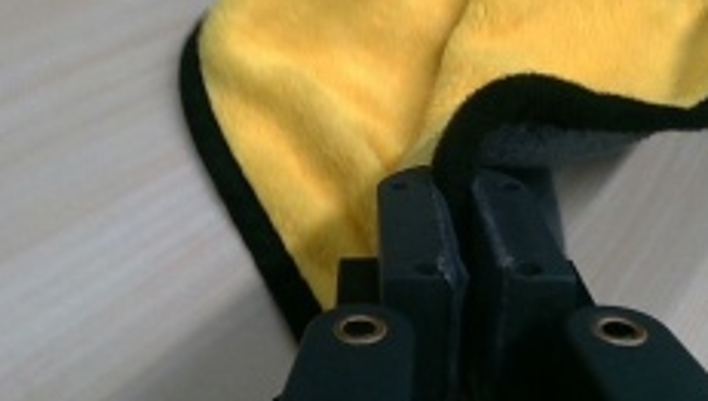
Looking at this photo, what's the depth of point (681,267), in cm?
23.9
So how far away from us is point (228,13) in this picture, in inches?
9.0
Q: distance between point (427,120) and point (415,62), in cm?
2.9
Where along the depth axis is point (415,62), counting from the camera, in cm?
25.0
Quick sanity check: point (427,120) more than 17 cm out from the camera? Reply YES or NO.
YES
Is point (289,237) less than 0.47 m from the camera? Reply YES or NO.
YES
